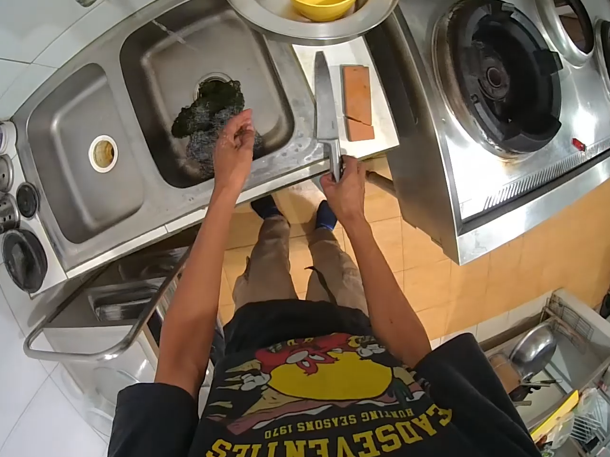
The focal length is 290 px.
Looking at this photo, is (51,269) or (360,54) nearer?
(360,54)

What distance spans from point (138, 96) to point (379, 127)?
1.792ft

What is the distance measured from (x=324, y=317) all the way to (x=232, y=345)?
7.05 inches

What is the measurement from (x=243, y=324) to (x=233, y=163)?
302 mm

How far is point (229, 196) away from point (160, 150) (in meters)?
0.316

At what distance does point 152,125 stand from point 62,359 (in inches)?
31.29

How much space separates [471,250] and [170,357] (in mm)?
608

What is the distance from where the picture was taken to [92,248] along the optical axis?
601 mm

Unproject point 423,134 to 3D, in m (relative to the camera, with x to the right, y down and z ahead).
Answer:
(0.242, -0.193, 0.543)

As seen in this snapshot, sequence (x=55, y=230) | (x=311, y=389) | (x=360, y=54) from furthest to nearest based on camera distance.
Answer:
(x=55, y=230), (x=360, y=54), (x=311, y=389)

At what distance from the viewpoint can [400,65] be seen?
0.508 m

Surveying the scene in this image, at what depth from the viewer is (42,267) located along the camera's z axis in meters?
0.561

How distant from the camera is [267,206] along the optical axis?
1225 mm

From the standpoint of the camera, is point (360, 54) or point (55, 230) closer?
point (360, 54)

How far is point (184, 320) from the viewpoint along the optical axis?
0.329 m

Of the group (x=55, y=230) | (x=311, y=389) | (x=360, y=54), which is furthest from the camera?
(x=55, y=230)

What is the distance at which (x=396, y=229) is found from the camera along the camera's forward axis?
1377mm

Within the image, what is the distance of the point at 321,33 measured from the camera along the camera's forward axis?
39.8 cm

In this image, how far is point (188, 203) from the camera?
0.595 metres

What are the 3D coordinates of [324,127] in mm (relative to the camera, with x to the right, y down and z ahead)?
(38, -194, 540)

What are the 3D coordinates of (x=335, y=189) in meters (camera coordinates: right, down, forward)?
(0.054, -0.068, 0.507)

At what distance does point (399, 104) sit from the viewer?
0.589 m
